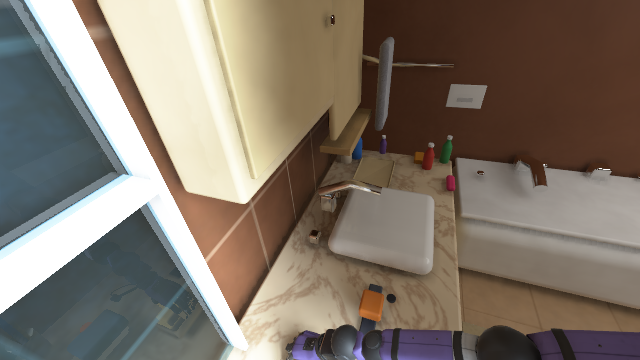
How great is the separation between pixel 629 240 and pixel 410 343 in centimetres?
186.4

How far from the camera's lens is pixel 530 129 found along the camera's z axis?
2.012 meters

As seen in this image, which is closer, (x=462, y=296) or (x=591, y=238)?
(x=591, y=238)

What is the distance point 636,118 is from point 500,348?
2.360 m

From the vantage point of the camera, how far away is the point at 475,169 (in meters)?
2.151

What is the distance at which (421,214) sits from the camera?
3.884 ft

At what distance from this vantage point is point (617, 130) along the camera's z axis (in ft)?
6.011

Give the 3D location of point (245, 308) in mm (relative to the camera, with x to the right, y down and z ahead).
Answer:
(-299, 516, 1051)

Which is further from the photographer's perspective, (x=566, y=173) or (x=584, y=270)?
(x=566, y=173)

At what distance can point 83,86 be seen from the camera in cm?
36.8

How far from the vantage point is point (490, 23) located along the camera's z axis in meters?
1.737

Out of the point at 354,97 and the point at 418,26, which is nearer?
the point at 354,97

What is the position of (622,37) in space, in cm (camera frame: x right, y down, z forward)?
(181.1, -85.3, 156.8)

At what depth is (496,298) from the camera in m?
1.845

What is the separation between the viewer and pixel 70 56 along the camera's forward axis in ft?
1.121

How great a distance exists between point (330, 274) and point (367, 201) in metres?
0.398

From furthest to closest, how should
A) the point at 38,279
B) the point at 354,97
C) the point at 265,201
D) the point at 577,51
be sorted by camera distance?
the point at 577,51 → the point at 354,97 → the point at 265,201 → the point at 38,279

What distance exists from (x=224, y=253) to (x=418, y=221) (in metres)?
0.803

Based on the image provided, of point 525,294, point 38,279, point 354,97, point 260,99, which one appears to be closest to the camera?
point 38,279

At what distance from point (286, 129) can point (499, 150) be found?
2.182 m

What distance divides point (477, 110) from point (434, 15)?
783mm

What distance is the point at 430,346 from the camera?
511mm

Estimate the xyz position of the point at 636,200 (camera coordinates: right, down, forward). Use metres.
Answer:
(2.122, 0.137, 1.756)
